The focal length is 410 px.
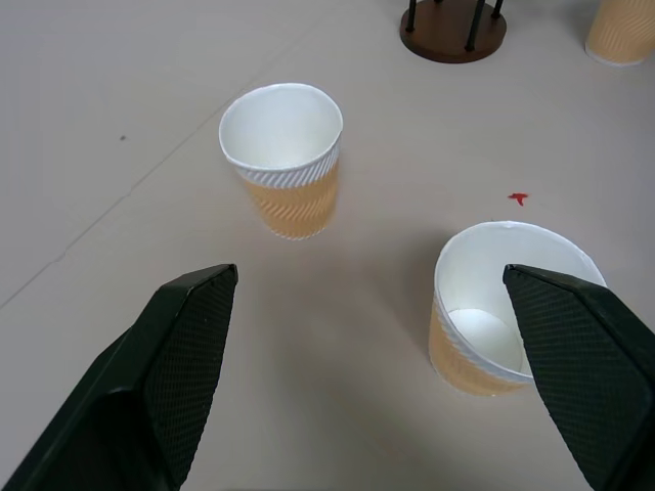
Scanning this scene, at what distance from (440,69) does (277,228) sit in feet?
0.750

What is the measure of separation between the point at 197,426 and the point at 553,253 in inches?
6.74

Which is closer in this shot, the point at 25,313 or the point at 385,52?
the point at 25,313

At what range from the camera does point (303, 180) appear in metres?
0.228

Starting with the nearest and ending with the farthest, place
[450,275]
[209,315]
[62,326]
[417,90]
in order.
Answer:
1. [209,315]
2. [450,275]
3. [62,326]
4. [417,90]

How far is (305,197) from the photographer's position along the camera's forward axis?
9.55 inches

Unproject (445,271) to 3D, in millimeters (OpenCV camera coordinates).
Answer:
(58, 12, 197)

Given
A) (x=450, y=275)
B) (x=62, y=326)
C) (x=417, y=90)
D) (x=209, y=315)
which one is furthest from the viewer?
(x=417, y=90)

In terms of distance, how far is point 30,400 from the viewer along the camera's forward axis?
0.828 ft

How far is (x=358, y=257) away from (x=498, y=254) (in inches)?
4.12

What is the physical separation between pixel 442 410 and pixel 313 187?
148 millimetres

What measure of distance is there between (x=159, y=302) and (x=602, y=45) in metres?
0.437

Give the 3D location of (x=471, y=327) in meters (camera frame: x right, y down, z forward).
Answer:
(0.083, 0.047, 0.232)

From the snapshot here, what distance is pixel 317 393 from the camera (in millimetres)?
236

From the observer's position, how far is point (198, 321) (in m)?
0.077

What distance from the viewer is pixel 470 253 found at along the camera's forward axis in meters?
0.198

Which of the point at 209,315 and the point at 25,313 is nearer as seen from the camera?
the point at 209,315

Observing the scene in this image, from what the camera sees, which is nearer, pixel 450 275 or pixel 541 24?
pixel 450 275

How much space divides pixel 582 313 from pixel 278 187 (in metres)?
0.179

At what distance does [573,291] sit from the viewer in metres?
0.077

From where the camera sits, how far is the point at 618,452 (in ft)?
0.210

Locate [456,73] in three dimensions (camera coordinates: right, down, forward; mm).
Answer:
(119, -160, 369)

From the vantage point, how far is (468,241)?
0.193m
